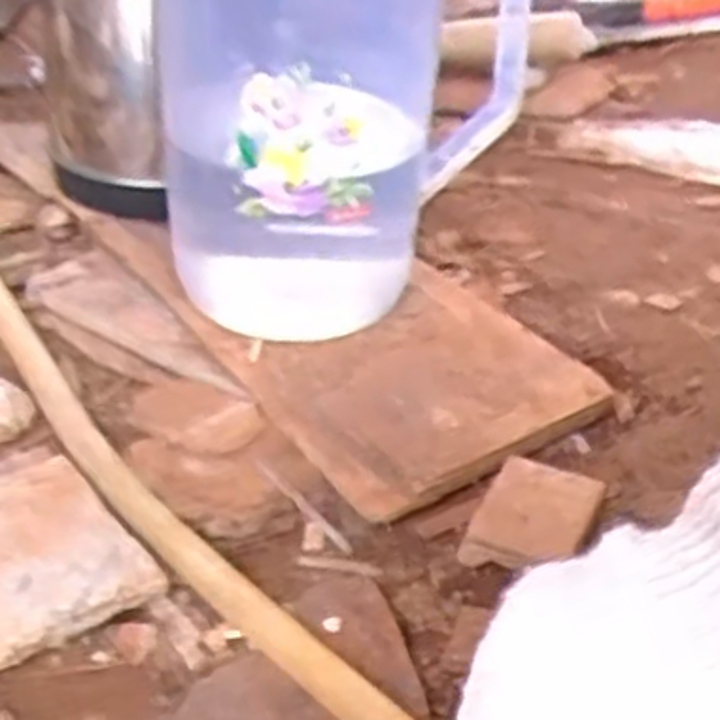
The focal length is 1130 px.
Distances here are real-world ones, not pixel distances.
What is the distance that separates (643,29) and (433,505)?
0.591m

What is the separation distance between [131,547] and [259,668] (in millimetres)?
88

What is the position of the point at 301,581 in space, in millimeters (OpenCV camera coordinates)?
(-28, 105, 534)

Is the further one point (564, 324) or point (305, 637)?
point (564, 324)

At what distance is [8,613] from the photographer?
495mm

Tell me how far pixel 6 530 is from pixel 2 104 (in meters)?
0.557

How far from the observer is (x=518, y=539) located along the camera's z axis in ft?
1.773

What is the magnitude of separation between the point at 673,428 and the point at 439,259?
0.217 m

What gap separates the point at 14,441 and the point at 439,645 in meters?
0.260

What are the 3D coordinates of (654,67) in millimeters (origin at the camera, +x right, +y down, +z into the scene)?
(248, -244, 956)

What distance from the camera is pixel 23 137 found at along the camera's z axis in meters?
0.879

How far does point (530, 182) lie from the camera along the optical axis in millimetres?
831

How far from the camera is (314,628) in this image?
19.70 inches

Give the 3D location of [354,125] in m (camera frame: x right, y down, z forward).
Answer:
(-0.002, -0.117, 0.579)

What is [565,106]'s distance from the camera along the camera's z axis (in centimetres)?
91.0

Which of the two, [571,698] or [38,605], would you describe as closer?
[571,698]

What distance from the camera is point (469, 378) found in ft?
2.038

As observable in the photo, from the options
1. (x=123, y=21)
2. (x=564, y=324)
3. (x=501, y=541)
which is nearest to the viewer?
(x=501, y=541)

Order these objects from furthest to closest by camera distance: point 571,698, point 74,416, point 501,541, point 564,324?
point 564,324 > point 74,416 > point 501,541 > point 571,698

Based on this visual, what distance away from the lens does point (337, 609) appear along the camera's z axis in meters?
0.515

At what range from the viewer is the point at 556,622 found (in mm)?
330

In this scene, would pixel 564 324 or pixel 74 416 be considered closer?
pixel 74 416

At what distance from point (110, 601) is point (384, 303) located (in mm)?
281
